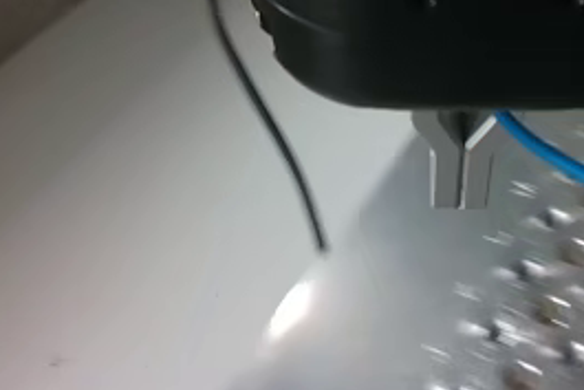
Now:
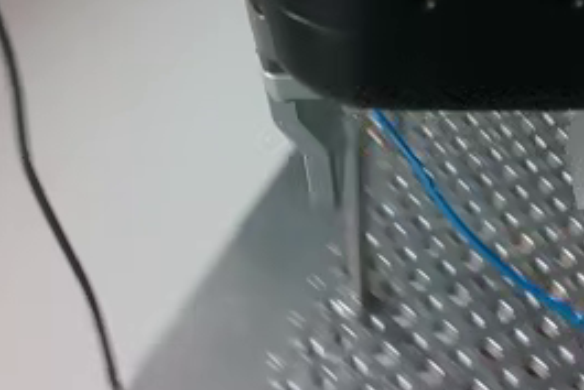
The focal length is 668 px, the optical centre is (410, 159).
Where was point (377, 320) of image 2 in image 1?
out of view
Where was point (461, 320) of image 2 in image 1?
out of view
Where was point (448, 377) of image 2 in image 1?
out of view
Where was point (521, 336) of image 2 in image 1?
out of view
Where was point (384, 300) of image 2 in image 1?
out of view
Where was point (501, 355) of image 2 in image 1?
out of view
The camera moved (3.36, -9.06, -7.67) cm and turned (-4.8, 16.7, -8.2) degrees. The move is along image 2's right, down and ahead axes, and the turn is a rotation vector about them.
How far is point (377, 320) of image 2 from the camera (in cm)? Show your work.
Match in image 1: out of view, so can't triangulate
Estimated depth ≈ 29.8 cm
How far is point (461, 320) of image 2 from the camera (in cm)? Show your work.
Match in image 1: out of view, so can't triangulate
Estimated depth ≈ 29.9 cm
